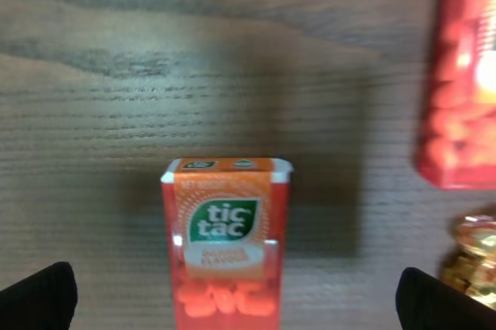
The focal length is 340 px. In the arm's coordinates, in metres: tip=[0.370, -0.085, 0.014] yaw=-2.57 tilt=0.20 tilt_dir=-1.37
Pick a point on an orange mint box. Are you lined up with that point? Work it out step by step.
Orange mint box: pixel (227, 248)
Spot straight below the gripper: (229, 267)
Error right in the image: about 0.000 m
Error up in the image: about 0.007 m
Image right, in the arm's axes = (cos(yaw), sin(yaw)) = (cos(-2.57), sin(-2.57)) = (-0.841, -0.541)
Image up, in the arm's axes = (-sin(yaw), cos(yaw)) = (0.541, -0.841)
Move = error right * image right + error up * image up = 0.000 * (-0.841, -0.541) + 0.007 * (0.541, -0.841) = (0.004, -0.006) m
New position = tip + move = (0.370, -0.085) + (0.004, -0.006) = (0.374, -0.091) m
Distance to move = sqrt(0.004^2 + (-0.006)^2) = 0.007 m
Lined up (within 0.02 m)? 0.007 < 0.02, so yes
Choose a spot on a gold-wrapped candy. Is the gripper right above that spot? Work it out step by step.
Gold-wrapped candy: pixel (489, 271)
Spot straight below the gripper: (229, 267)
Error right in the image: about 0.091 m
Error up in the image: about -0.008 m
Image right, in the arm's axes = (cos(yaw), sin(yaw)) = (cos(-2.57), sin(-2.57)) = (-0.841, -0.541)
Image up, in the arm's axes = (-sin(yaw), cos(yaw)) = (0.541, -0.841)
Move = error right * image right + error up * image up = 0.091 * (-0.841, -0.541) + (-0.008) * (0.541, -0.841) = (-0.081, -0.043) m
New position = tip + move = (0.370, -0.085) + (-0.081, -0.043) = (0.289, -0.128) m
Distance to move = sqrt((-0.081)^2 + (-0.043)^2) = 0.092 m
Lined up (within 0.02 m)? 0.092 >= 0.02, so no
